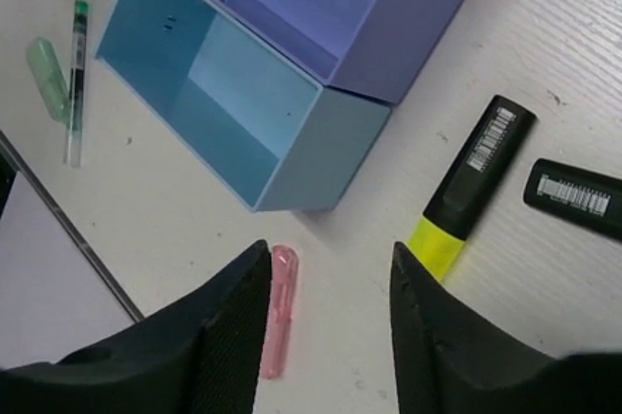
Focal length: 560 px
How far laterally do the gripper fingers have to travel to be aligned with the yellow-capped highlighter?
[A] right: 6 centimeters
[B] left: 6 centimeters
[A]
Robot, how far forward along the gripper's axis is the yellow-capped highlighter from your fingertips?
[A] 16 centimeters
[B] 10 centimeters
[B]
